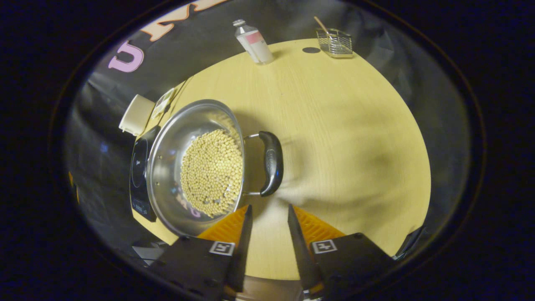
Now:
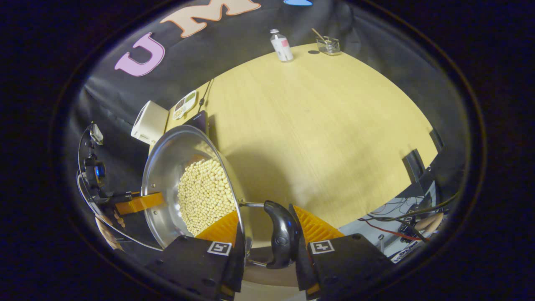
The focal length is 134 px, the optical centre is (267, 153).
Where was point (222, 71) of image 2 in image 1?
[202, 68]
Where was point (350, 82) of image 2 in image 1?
[333, 118]
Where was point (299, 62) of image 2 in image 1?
[278, 65]
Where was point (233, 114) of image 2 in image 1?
hidden
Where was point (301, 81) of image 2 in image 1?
[254, 103]
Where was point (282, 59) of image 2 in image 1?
[254, 60]
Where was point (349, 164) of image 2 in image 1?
hidden
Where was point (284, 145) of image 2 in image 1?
[194, 193]
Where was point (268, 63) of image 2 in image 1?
[244, 63]
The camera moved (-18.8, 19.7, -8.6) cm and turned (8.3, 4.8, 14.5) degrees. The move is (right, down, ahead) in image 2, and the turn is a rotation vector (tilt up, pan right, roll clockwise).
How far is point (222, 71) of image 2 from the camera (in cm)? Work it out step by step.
Match in image 1: (202, 68)
Lens distortion: too large to triangulate
Estimated depth ≈ 53.7 cm
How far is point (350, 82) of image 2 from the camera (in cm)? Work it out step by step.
Match in image 1: (333, 118)
Lens distortion: too large to triangulate
Estimated depth ≈ 31.0 cm
